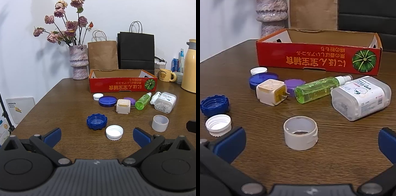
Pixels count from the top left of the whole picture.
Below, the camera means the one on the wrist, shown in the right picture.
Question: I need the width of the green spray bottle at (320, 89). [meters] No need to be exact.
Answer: I'd say 0.03 meters.

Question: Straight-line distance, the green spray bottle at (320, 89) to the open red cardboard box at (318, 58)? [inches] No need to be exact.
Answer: Estimated: 6 inches.

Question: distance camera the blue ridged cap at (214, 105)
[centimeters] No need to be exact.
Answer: Around 33 centimeters.

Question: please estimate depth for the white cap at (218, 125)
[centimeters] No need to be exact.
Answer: It's about 28 centimeters away.

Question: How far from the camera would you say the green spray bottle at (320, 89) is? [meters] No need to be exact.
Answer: Roughly 0.37 meters.

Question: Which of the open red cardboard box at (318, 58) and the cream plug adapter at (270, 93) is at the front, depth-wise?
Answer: The cream plug adapter sits closer.

